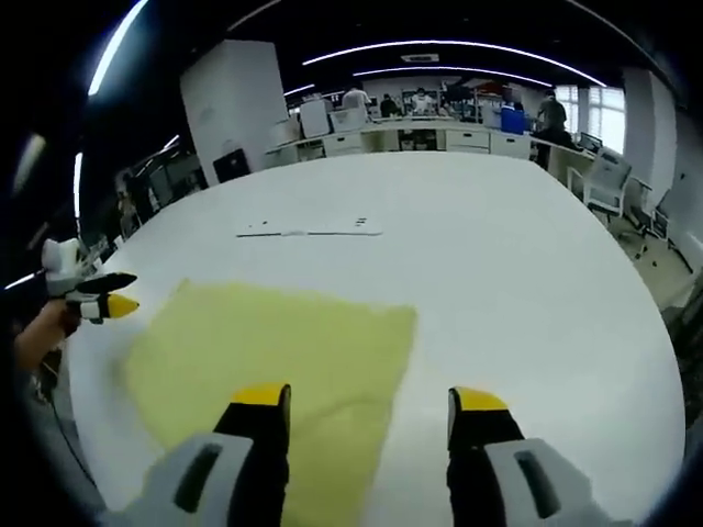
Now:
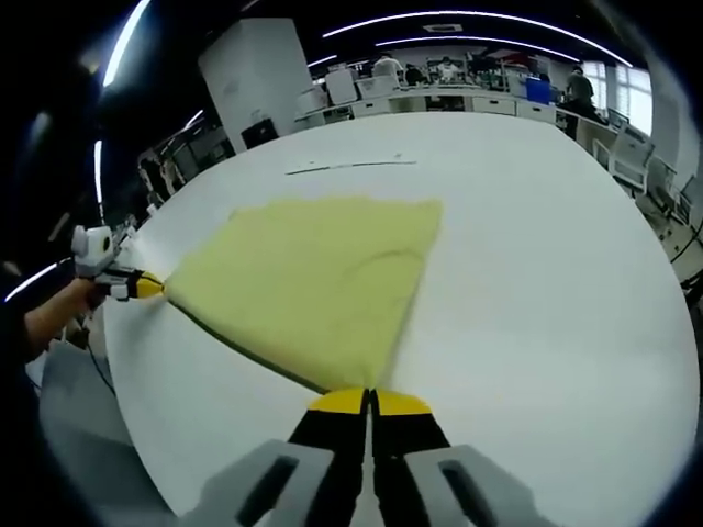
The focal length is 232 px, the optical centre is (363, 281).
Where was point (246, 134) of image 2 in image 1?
[218, 164]
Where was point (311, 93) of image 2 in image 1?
[284, 125]
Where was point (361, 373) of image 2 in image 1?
out of view
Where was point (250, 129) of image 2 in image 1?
[222, 159]
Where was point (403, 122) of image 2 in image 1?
[372, 167]
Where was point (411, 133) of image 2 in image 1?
[379, 184]
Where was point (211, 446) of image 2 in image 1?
out of view
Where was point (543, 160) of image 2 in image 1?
[530, 220]
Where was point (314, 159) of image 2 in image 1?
[270, 217]
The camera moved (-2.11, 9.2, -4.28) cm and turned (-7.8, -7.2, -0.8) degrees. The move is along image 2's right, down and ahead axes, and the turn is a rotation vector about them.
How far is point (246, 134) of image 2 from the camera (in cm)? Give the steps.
Same point in image 1: (218, 164)
Lens distortion: too large to triangulate
Depth by eye ≈ 209.8 cm
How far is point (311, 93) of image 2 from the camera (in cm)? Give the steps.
Same point in image 1: (284, 125)
Lens distortion: too large to triangulate
Depth by eye ≈ 182.4 cm
